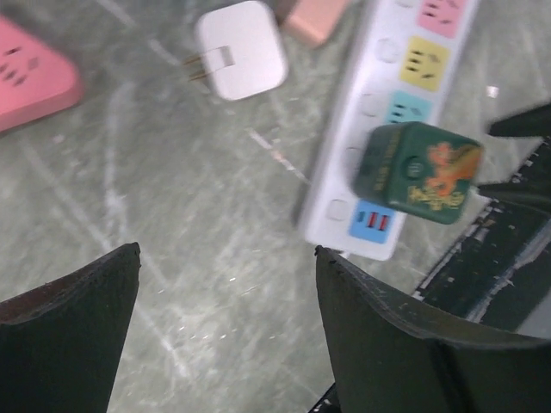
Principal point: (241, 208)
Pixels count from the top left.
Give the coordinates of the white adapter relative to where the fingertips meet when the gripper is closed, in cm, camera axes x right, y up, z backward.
0.2, 14.8, -12.2
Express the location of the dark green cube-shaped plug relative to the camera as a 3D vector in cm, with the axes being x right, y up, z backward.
11.0, 2.9, -22.6
